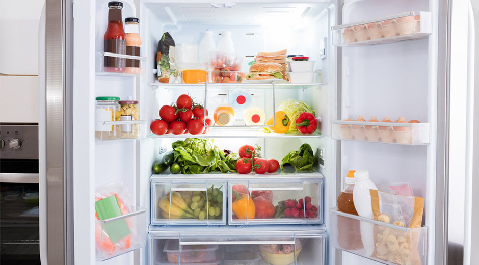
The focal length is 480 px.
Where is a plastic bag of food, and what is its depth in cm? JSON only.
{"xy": [109, 209], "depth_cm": 155.9}
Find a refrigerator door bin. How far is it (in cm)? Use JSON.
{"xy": [383, 29], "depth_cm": 149.2}
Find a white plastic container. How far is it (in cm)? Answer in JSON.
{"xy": [364, 207], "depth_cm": 154.0}
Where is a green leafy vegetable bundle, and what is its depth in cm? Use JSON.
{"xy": [202, 157], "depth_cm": 205.9}
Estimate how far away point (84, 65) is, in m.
1.340
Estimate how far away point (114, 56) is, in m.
1.568
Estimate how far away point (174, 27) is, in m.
2.220
